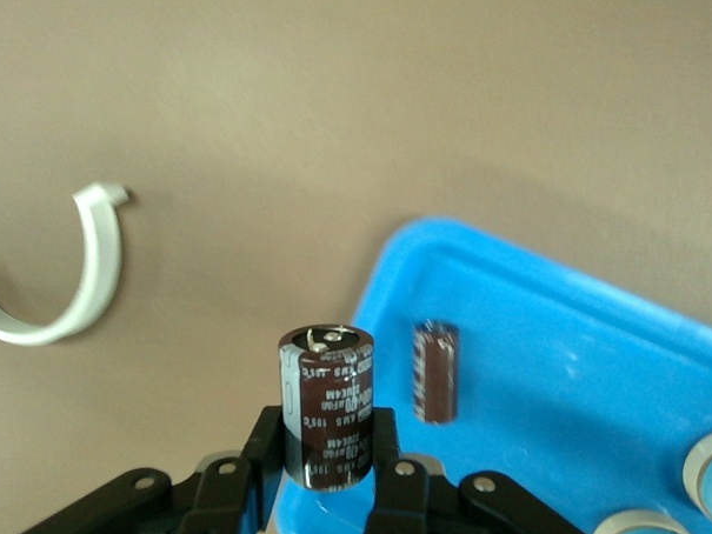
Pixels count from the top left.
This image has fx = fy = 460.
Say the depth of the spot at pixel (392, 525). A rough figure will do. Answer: 0.09 m from the camera.
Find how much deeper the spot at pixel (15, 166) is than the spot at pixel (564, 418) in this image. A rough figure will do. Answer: 0.07 m, approximately.
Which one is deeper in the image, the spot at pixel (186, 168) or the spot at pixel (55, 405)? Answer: Looks like the spot at pixel (55, 405).
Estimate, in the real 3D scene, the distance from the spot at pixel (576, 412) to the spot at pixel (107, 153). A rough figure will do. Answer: roughly 0.39 m
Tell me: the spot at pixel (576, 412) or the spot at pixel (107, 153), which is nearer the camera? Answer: The spot at pixel (576, 412), by the look of it.
